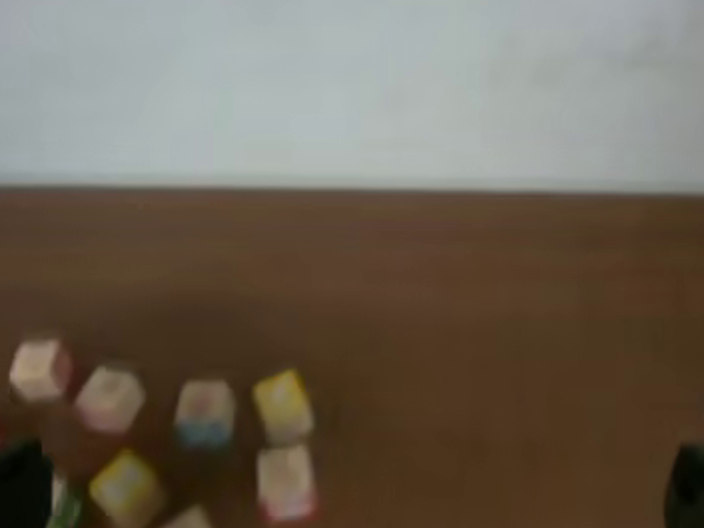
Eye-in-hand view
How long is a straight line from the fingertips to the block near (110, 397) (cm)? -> 39.0 centimetres
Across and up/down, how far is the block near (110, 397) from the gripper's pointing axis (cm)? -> left 16.9 centimetres, down 21.2 centimetres
